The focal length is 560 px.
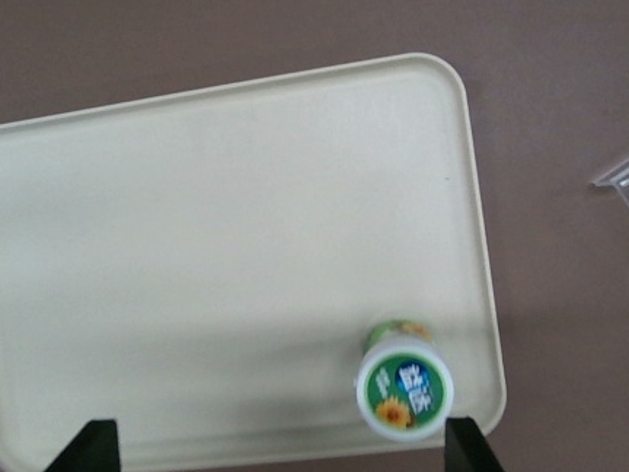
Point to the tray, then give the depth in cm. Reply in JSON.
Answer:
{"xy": [214, 245], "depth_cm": 39.3}

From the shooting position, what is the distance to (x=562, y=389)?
0.369 meters

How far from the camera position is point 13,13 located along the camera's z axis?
1.333ft

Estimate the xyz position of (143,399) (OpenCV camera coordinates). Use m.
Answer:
(-0.123, 0.117, 0.404)

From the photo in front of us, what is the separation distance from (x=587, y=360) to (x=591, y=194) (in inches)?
4.31

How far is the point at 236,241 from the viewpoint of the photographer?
1.283 feet

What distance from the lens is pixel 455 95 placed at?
0.369 meters

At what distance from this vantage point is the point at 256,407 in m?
0.394

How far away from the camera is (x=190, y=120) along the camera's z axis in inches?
15.42

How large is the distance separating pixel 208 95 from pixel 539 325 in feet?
0.896

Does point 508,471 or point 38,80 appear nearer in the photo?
point 508,471

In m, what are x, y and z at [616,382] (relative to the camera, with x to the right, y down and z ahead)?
(0.199, 0.096, 0.365)

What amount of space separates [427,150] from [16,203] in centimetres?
29.7

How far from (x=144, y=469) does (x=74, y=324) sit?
11.7 centimetres

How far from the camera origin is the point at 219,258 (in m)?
0.393

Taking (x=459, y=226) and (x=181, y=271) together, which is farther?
(x=181, y=271)

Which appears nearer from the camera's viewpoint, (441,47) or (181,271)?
(441,47)

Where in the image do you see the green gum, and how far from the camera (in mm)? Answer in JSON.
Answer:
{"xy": [404, 383], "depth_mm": 313}

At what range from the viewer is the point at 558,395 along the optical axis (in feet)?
1.213
